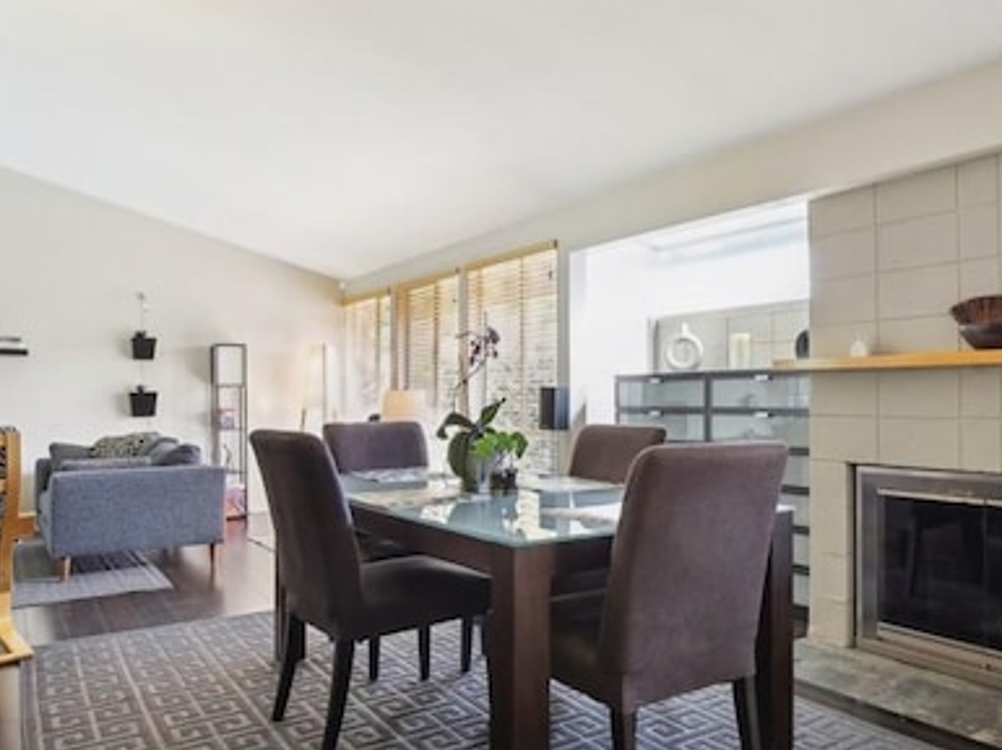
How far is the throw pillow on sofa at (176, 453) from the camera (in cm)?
526.2
